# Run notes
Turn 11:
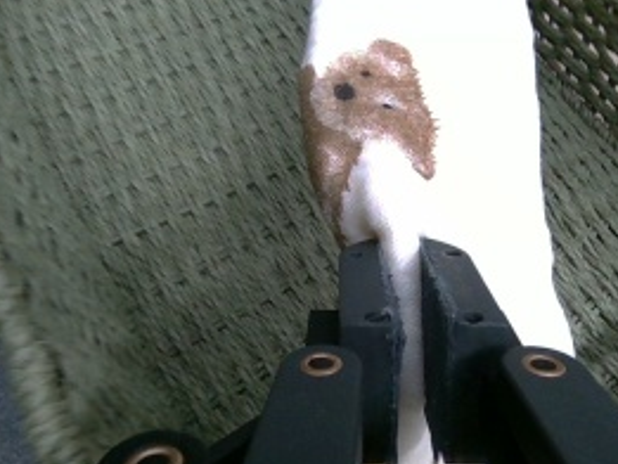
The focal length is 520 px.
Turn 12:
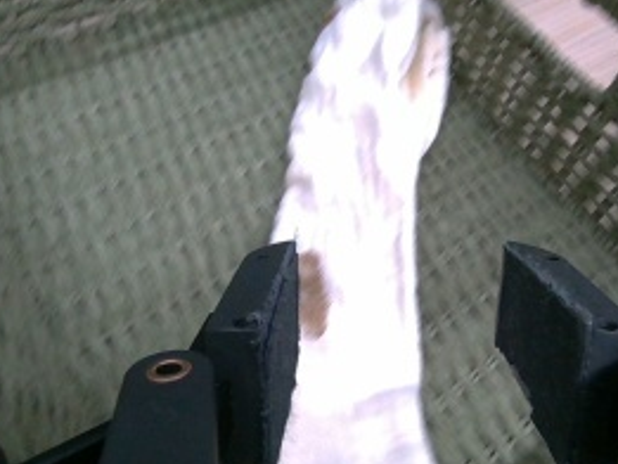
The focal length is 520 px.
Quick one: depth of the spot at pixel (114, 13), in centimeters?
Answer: 33.0
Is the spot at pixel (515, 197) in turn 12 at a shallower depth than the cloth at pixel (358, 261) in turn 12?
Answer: No.
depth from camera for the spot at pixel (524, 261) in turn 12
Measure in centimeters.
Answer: 8.9
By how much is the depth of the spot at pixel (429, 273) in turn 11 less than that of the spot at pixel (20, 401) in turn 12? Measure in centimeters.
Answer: 8.6
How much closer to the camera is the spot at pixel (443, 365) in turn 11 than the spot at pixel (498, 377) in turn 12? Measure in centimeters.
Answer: 15.2
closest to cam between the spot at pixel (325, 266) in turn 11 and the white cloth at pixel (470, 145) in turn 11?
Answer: white cloth at pixel (470, 145) in turn 11
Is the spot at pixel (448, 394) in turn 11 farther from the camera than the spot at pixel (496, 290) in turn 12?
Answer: No.
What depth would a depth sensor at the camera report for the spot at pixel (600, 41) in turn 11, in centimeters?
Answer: 24.4
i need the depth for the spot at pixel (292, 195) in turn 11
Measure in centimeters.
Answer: 24.5
